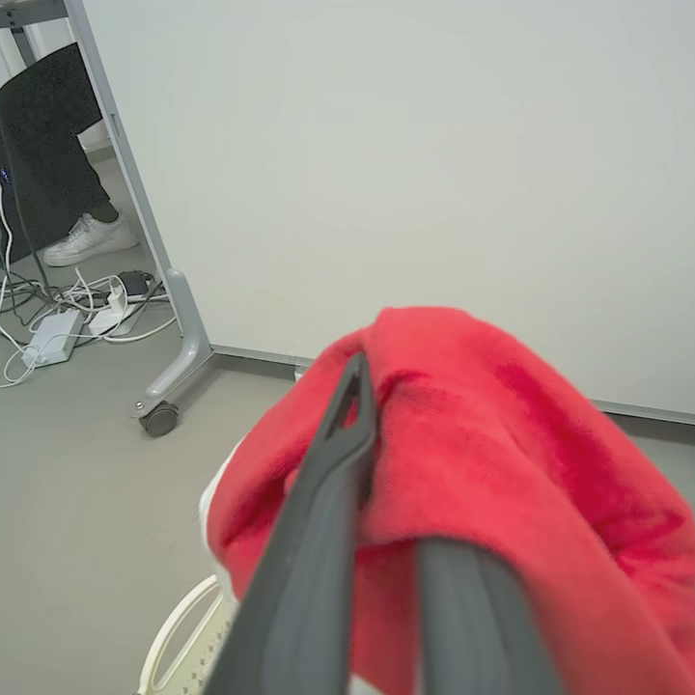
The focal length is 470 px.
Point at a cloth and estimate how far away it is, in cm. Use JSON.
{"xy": [47, 107], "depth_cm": 137.2}
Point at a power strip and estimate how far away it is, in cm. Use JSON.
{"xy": [51, 344], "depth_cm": 110.3}
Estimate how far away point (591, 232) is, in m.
0.586
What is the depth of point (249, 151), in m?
0.675
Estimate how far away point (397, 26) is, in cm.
52.7
